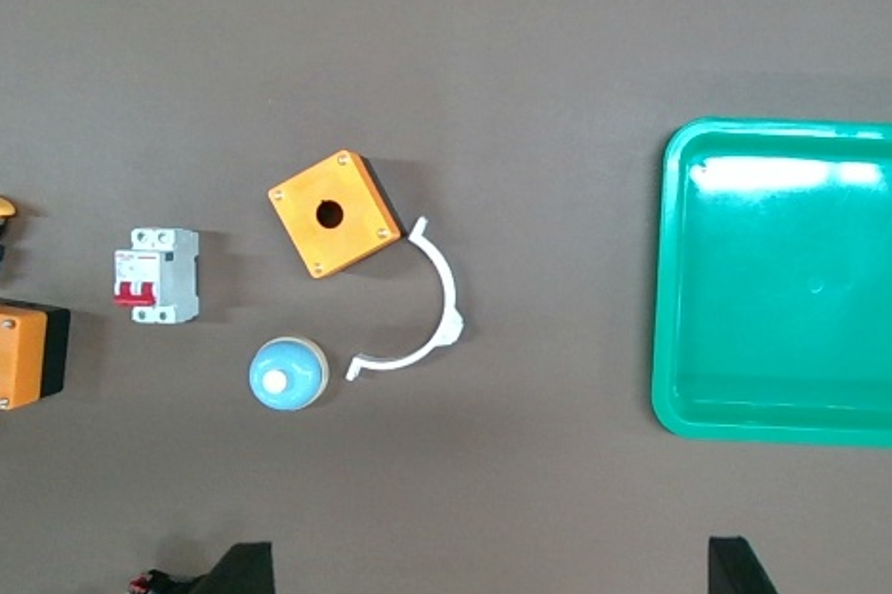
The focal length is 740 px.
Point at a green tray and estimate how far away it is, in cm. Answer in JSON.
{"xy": [689, 396], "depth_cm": 63.3}
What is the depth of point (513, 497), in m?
0.649
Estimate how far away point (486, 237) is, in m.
0.631
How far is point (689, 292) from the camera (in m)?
0.628
